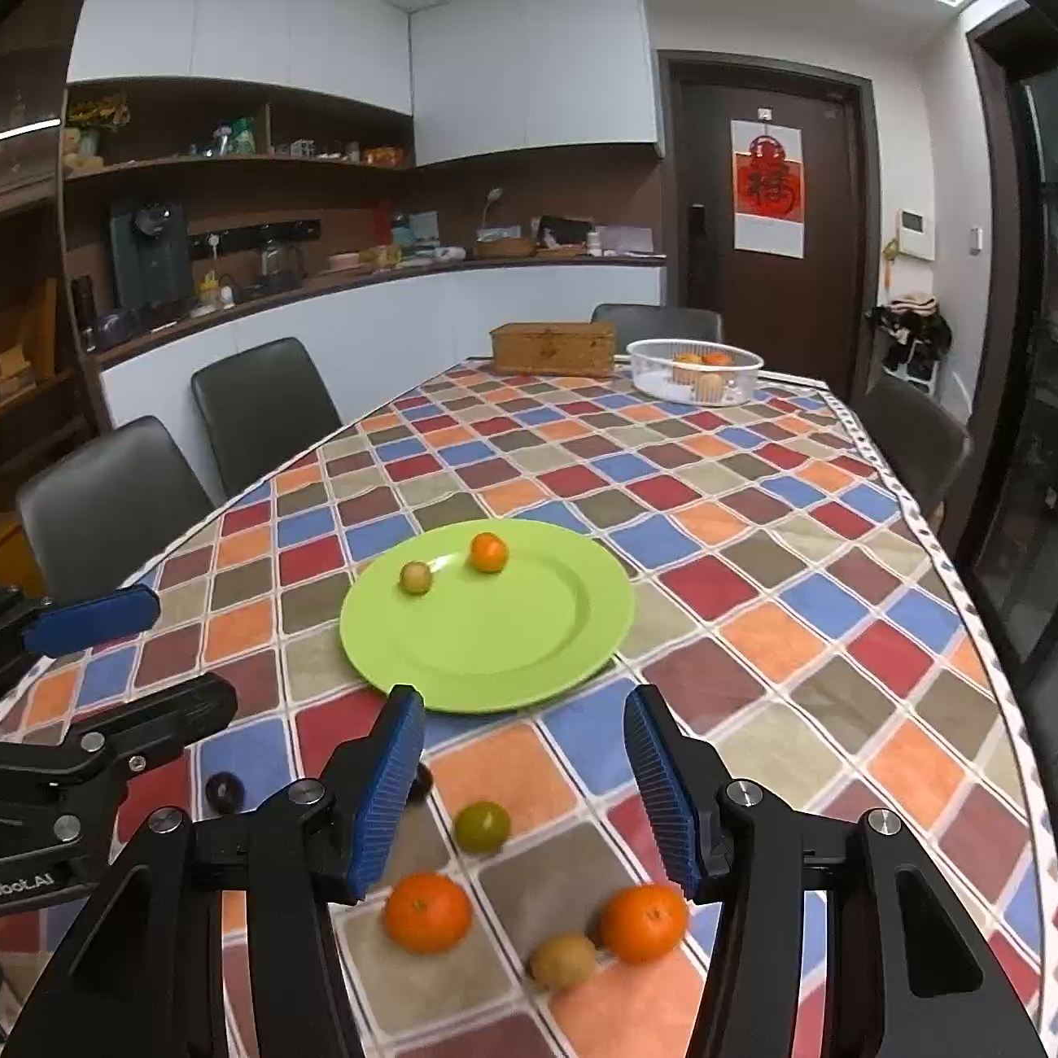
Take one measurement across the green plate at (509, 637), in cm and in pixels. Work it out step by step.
True span ≈ 21.7 cm
Edge pixels: (342, 639), (631, 591)
Apparent span = √((631 - 342)² + (639 - 591)²) = 293 px
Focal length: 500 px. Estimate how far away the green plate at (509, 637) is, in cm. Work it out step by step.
Depth = focal length · true span / apparent span = 500 · 21.7 / 293 = 37.0 cm
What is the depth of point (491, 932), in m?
0.193
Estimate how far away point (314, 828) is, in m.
0.072
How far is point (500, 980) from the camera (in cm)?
17.1
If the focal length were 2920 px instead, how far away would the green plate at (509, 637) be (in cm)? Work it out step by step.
Depth = focal length · true span / apparent span = 2920 · 21.7 / 293 = 216.3 cm
